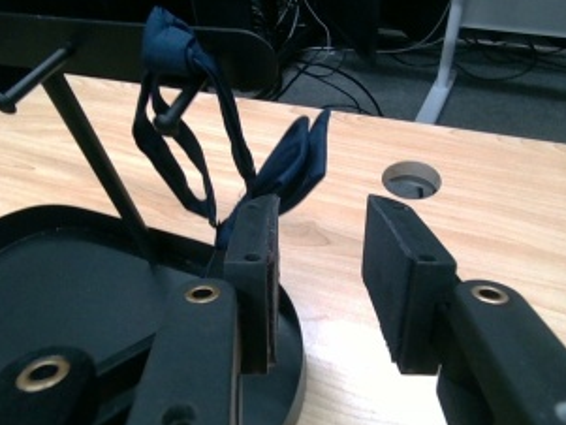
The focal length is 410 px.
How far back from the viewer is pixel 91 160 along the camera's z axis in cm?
23.8

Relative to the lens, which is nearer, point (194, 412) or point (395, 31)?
point (194, 412)

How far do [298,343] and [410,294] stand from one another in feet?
0.60

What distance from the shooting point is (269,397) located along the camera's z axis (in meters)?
0.24

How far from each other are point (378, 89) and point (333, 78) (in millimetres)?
208

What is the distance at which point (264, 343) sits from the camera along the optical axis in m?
0.08

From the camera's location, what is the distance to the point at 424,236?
0.09 metres

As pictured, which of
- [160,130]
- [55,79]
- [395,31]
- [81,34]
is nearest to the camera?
[160,130]

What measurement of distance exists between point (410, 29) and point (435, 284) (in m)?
1.99

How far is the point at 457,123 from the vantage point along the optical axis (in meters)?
1.42

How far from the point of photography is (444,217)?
320 millimetres

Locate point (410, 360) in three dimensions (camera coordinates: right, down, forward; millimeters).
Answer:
(27, 31, 84)

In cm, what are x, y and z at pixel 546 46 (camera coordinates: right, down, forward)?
(107.8, -68.0, 165.0)

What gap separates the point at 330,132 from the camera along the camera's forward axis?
0.41 m

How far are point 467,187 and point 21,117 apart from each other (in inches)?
20.38

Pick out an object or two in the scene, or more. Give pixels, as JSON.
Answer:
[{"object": "strap", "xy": [202, 151]}]

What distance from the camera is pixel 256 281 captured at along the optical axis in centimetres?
7.6

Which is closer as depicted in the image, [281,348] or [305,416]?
[305,416]
